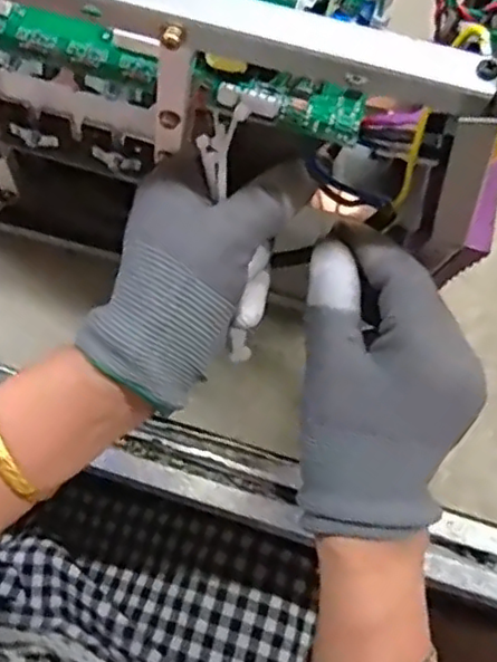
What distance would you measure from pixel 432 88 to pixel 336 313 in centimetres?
11.3

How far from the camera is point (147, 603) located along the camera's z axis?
0.572 meters

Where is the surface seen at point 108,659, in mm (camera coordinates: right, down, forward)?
(-94, 217, 487)

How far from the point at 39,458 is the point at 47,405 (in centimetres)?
2.4

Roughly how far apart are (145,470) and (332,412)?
146 mm

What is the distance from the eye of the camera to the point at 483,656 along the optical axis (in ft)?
2.398

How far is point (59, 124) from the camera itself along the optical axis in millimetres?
357

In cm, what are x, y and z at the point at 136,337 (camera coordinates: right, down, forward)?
(-4.9, 0.3, 31.6)

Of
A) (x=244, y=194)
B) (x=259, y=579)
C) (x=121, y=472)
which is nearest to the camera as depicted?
(x=244, y=194)

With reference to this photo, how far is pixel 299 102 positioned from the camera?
29.8 centimetres

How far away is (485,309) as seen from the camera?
19.36 inches

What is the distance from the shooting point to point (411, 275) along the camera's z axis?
1.086ft

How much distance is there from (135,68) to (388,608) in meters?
0.261

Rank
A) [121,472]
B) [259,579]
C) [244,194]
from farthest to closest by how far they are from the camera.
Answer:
[259,579], [121,472], [244,194]

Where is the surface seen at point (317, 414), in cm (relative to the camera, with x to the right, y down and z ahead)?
(3.1, 3.8, 34.2)

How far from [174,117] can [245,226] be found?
5.6 cm

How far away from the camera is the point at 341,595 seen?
0.346 metres

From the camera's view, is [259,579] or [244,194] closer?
[244,194]

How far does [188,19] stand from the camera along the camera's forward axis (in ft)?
0.839

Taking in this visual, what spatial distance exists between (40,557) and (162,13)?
44.6 centimetres

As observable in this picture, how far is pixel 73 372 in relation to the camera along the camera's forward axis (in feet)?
1.033
